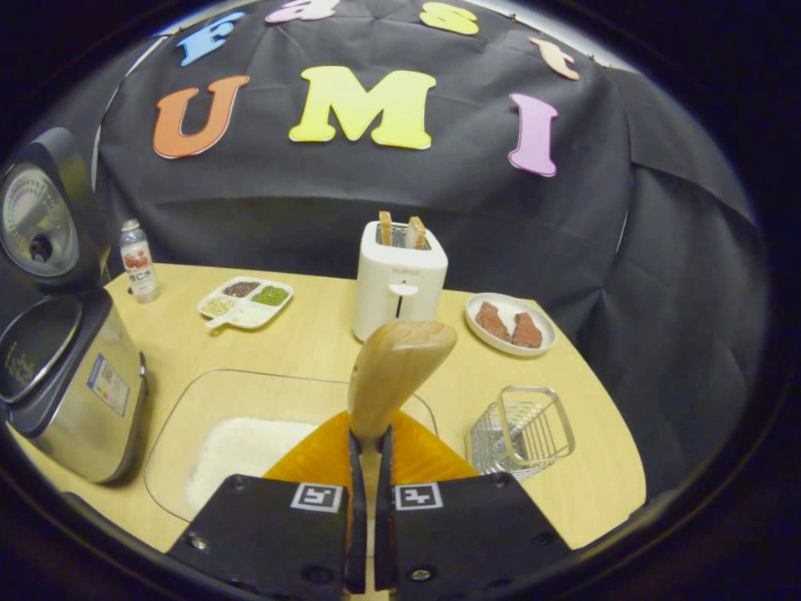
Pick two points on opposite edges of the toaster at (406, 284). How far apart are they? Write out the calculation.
True span: about 11.7 cm
Opposite edges: (357, 279), (441, 289)
Span in the image = sqrt((441 - 357)^2 + (289 - 279)^2) = 85 px
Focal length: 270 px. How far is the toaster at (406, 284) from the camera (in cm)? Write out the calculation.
Depth = focal length * true span / span in the image = 270 * 11.7 / 85 = 37.2 cm
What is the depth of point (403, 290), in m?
0.347
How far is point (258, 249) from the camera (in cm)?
66.0
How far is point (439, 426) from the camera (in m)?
0.281
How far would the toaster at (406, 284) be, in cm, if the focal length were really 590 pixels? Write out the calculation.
Depth = focal length * true span / span in the image = 590 * 11.7 / 85 = 81.2 cm
